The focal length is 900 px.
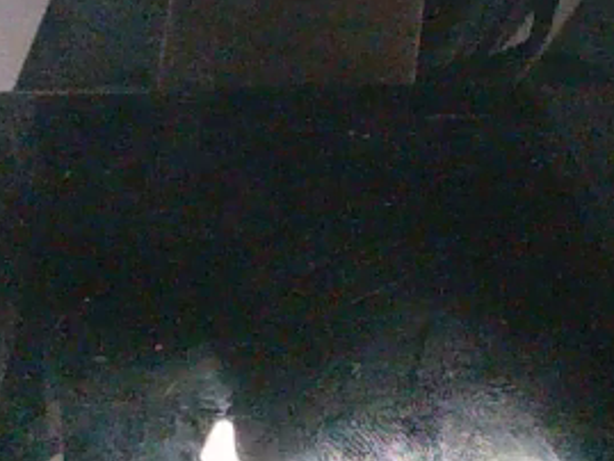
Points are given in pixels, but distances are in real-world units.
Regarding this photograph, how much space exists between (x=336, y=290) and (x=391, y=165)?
1.2 centimetres

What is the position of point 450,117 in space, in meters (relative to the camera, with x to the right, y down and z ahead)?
(0.012, -0.010, 0.076)

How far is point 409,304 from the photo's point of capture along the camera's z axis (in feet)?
0.263

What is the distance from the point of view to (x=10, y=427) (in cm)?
8.2

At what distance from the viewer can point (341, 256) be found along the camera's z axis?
79mm

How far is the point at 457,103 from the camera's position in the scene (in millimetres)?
75

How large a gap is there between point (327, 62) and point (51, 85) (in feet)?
0.076

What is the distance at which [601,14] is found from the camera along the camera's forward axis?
2.99 inches

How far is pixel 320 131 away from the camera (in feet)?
0.249

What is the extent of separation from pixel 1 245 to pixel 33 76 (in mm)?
15

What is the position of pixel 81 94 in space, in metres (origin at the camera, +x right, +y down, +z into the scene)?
(-0.019, -0.011, 0.075)

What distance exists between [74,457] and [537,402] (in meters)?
0.042

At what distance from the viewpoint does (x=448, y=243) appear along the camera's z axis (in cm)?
7.9

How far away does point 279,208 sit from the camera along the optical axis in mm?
78

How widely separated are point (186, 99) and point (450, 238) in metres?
0.026

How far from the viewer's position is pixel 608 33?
0.252 feet

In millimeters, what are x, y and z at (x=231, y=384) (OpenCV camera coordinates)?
(-7, 13, 82)
